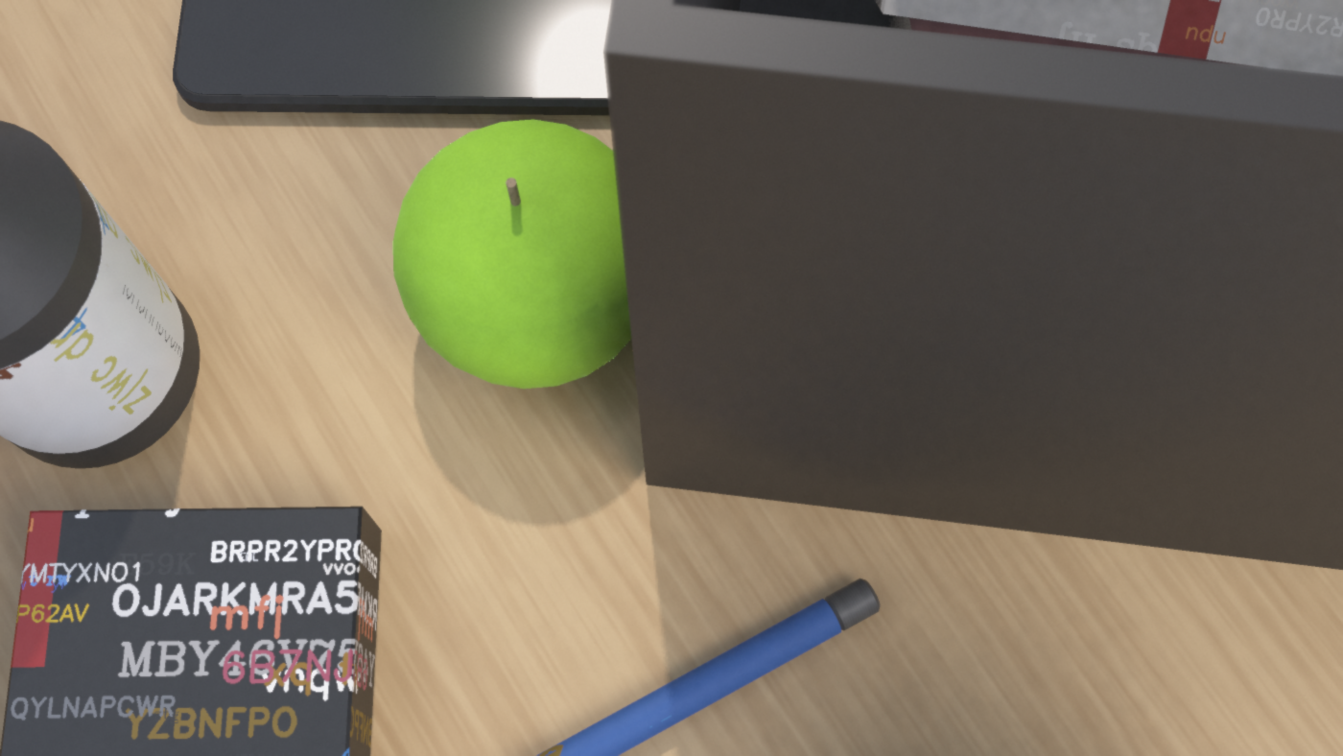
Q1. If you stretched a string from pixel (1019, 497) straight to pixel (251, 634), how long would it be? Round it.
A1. 19 centimetres

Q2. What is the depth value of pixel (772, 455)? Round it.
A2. 37 centimetres

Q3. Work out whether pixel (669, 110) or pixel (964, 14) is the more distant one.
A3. pixel (964, 14)

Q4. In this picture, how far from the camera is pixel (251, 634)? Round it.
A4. 38 centimetres

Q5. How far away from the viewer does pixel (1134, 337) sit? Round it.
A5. 28 centimetres

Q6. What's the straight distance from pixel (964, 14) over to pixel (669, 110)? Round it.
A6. 19 centimetres

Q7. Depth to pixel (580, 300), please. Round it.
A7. 38 centimetres

